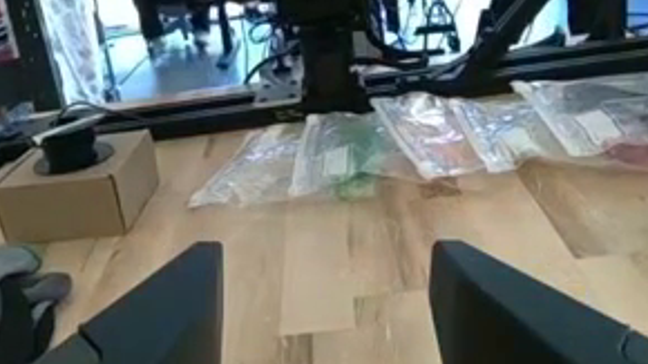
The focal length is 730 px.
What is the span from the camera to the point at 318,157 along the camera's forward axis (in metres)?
0.60

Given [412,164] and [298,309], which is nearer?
[298,309]

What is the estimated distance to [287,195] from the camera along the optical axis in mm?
539

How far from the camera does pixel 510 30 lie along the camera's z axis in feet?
2.40

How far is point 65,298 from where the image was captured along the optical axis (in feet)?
1.51

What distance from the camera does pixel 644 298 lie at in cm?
37.4

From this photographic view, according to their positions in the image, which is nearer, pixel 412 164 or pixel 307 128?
pixel 412 164

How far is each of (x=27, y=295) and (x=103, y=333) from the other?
1.381ft

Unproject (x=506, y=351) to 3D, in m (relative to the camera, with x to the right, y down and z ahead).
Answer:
(0.020, 0.019, 0.083)

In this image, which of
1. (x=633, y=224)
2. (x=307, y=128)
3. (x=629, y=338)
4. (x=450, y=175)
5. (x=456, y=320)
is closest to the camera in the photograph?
(x=629, y=338)

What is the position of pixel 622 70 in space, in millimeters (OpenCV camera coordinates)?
(295, -112, 739)

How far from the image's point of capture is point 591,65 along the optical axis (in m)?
0.73

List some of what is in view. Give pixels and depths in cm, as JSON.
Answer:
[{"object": "bags", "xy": [488, 130], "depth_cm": 59.4}, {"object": "small cardboard box", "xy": [74, 182], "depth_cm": 55.1}]

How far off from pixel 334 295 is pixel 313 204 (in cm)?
11.7

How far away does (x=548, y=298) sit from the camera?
0.09 meters

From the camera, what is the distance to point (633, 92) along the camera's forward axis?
0.63 meters

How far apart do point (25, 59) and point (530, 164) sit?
1780mm

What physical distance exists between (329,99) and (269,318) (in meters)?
0.35
